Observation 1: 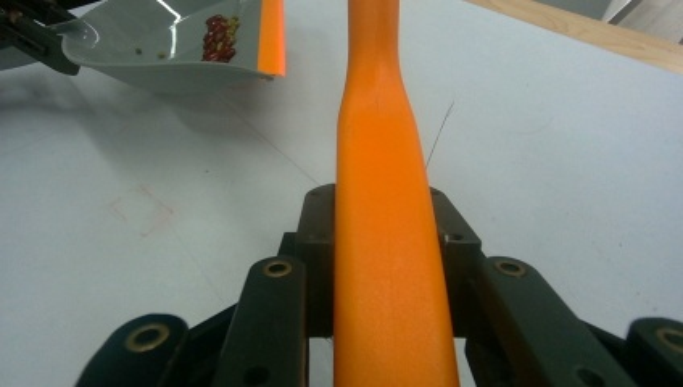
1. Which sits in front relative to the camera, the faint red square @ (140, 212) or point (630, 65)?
The faint red square @ (140, 212)
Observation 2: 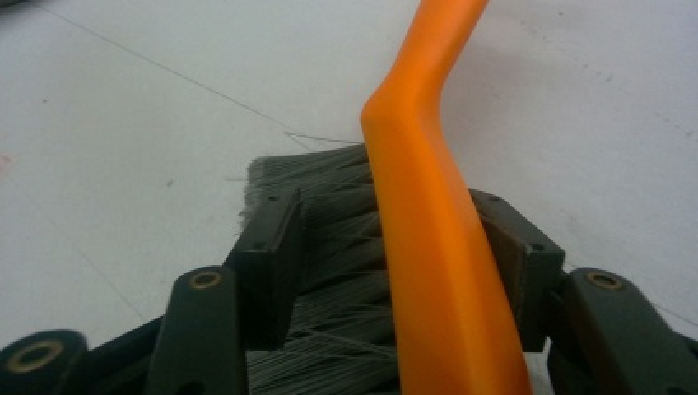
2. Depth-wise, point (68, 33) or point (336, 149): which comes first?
Point (336, 149)
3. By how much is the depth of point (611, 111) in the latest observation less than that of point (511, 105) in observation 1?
0.160 meters
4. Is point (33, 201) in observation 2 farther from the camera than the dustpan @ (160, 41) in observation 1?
Nope
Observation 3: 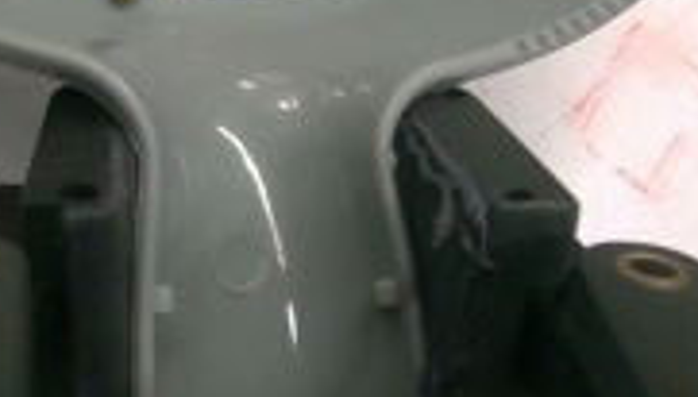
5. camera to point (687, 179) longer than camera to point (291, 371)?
Yep
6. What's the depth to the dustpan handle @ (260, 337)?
Roughly 0.087 meters
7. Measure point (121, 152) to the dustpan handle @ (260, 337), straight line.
Roughly 0.024 meters
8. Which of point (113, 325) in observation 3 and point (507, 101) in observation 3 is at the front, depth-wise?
Point (113, 325) in observation 3
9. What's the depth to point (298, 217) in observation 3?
Roughly 0.092 meters
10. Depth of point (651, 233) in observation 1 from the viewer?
Roughly 0.206 meters
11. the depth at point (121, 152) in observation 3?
Roughly 0.085 meters
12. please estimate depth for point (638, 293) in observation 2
Roughly 0.061 meters
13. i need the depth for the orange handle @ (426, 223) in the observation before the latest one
Roughly 0.078 meters
